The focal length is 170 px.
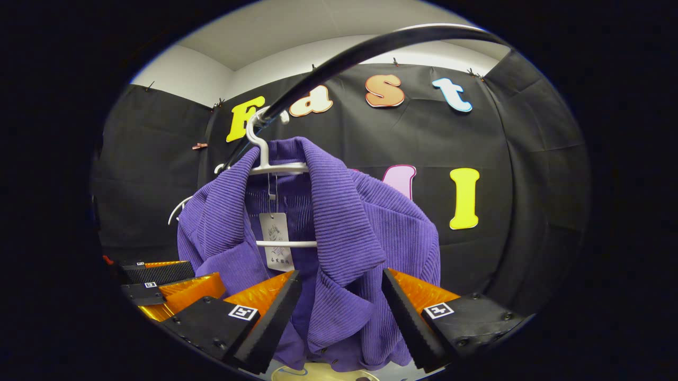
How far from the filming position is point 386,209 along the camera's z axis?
172mm

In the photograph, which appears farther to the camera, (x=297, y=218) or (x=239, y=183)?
(x=297, y=218)

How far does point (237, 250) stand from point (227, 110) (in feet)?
3.91

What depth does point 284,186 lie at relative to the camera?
207 mm

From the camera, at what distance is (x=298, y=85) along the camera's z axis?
123 millimetres

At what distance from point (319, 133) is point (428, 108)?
55.1 centimetres

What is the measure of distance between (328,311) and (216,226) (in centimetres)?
16.0

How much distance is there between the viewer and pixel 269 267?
0.20 meters

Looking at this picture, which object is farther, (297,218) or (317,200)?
(297,218)

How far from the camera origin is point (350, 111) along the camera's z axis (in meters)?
0.70

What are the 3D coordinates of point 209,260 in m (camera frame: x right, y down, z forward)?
(-0.152, 0.087, 0.138)

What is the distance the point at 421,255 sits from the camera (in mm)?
152

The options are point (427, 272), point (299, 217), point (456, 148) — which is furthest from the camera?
point (456, 148)

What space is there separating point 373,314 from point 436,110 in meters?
0.89

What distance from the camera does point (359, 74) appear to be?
712 millimetres

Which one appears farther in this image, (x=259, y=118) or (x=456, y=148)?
(x=456, y=148)

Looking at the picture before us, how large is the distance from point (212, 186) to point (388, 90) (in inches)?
34.39

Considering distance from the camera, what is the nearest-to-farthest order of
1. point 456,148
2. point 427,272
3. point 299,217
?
point 427,272
point 299,217
point 456,148

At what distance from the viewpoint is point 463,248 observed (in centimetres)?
56.8

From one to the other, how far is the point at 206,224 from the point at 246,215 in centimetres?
5.6

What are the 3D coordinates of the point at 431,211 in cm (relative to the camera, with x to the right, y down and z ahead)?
(37.0, 7.8, 60.6)

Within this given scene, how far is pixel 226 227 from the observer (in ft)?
0.50

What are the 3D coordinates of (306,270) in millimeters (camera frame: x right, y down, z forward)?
(-42, 108, 191)
